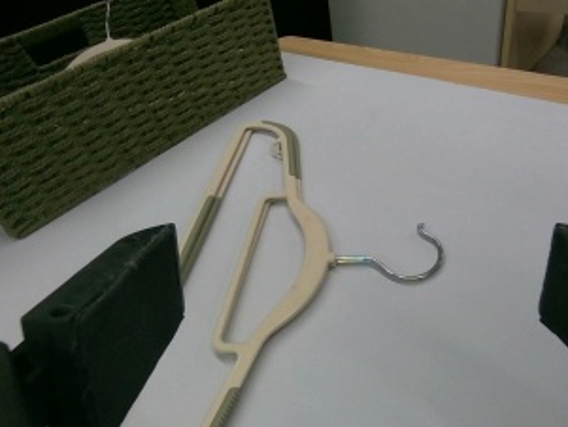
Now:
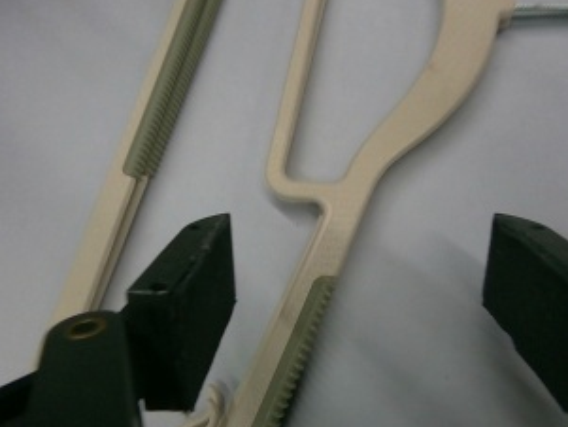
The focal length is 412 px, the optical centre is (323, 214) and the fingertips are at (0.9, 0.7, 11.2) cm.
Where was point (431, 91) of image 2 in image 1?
[293, 299]
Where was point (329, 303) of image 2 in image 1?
[235, 402]
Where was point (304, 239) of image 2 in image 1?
[227, 372]
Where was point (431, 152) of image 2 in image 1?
[292, 330]
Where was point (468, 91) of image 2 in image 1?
[310, 298]
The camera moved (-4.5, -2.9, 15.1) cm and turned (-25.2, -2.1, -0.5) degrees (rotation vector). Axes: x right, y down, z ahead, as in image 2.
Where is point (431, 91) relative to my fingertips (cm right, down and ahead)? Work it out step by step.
In image 1: (293, 299)
Lens distortion: small
Corrected for the turn = (293, 299) rotated by (25.2, 2.1, 0.5) degrees = (308, 115)
Shift in x = 308 − 431 = -123 px
Pixels from centre = 308 − 323 = -15 px
Depth = (focal length × move right − pixels from centre × move ahead) / shift = (412 × (-4.5) − (-15) × 15.1) / (-123) = (-1854 − (-226.5)) / (-123) = -1627.5 / (-123) = 13.2 cm
Right of the camera = (x − centre x) × depth / focal length = (431 − 323) × 13.2 / 412 = 3.5 cm
Down from the camera = (y − centre y) × depth / focal length = (91 − 214) × 13.2 / 412 = -3.9 cm
Offset = (right, down, depth) − fingertips = (3.5, -3.9, 13.2) − (0.9, 0.7, 11.2) = (2.6, -4.6, 2.0) cm
Between the fingers? no
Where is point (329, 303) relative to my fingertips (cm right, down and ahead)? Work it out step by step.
In image 1: (235, 402)
Lens distortion: small
Corrected for the turn = (235, 402) rotated by (25.2, 2.1, 0.5) degrees = (257, 208)
Shift in y = 208 − 303 = -95 px
Pixels from centre = 208 − 214 = -6 px
Depth = (focal length × move down − pixels from centre × move ahead) / shift = (412 × (-2.9) − (-6) × 15.1) / (-95) = (-1194.8 − (-90.6)) / (-95) = -1104.2 / (-95) = 11.6 cm
Right of the camera = (x − centre x) × depth / focal length = (329 − 323) × 11.6 / 412 = 0.2 cm
Down from the camera = (y − centre y) × depth / focal length = (303 − 214) × 11.6 / 412 = 2.5 cm
Offset = (right, down, depth) − fingertips = (0.2, 2.5, 11.6) − (0.9, 0.7, 11.2) = (-0.7, 1.8, 0.4) cm
Between the fingers? no
